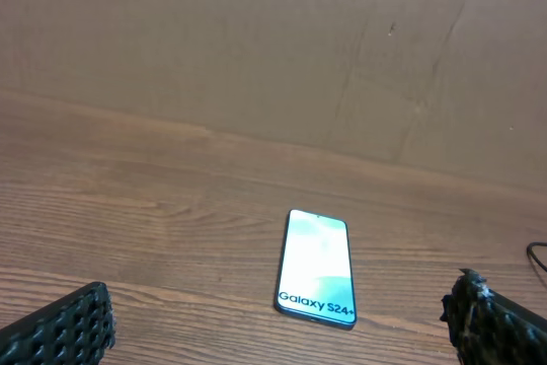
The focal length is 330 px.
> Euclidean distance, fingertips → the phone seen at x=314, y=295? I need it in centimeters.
22.1 centimeters
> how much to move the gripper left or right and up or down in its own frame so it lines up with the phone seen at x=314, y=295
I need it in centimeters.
right: 4.0 centimeters, down: 15.3 centimeters
